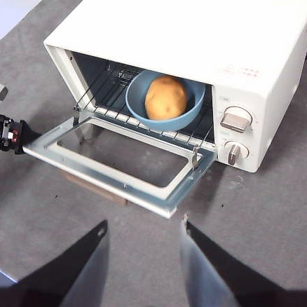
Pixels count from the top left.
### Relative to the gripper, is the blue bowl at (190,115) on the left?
No.

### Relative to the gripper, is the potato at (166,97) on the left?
No.

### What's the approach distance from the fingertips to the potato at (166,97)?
359 mm.

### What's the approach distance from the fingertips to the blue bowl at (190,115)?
335 mm.

